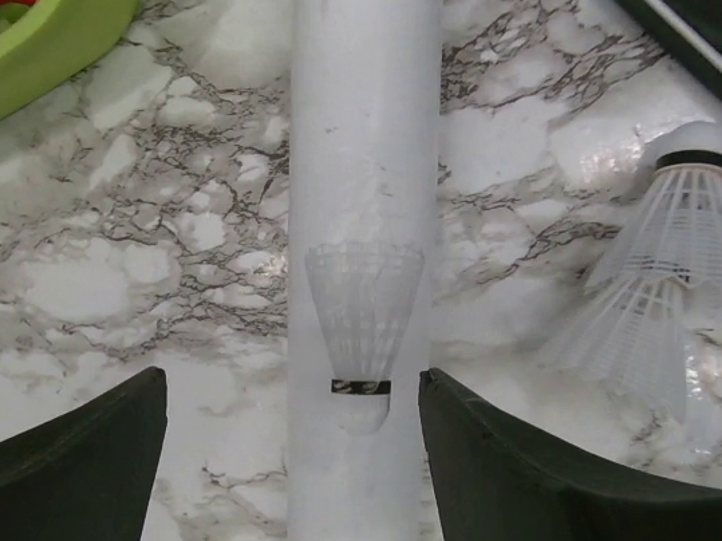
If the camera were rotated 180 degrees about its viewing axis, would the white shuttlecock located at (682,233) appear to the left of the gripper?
yes
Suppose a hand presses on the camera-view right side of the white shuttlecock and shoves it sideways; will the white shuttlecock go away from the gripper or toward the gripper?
toward the gripper
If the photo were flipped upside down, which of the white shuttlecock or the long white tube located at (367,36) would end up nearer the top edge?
the white shuttlecock
